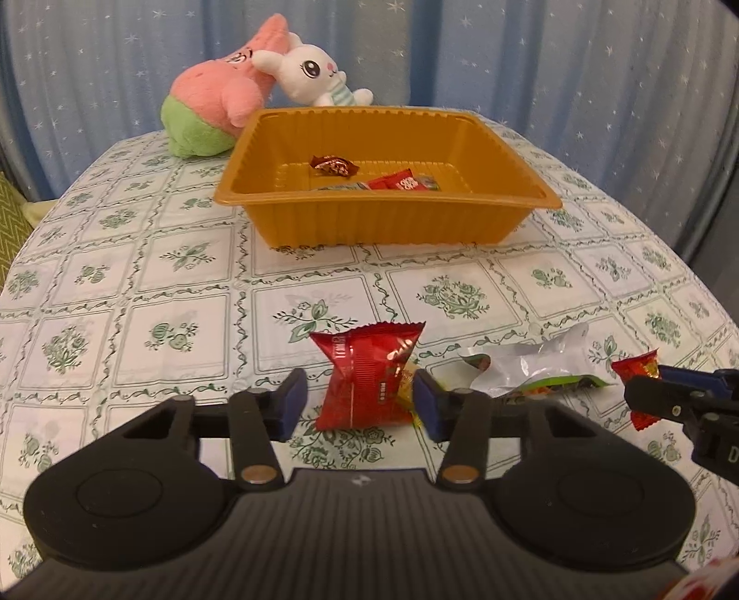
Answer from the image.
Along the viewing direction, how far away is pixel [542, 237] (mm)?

309 mm

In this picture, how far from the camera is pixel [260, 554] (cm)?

4.0 cm

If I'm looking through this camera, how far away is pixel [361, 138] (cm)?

37.4 cm

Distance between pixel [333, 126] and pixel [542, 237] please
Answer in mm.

257 mm

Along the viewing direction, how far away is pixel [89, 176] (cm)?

39.8 cm

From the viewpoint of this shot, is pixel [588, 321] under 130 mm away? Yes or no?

no

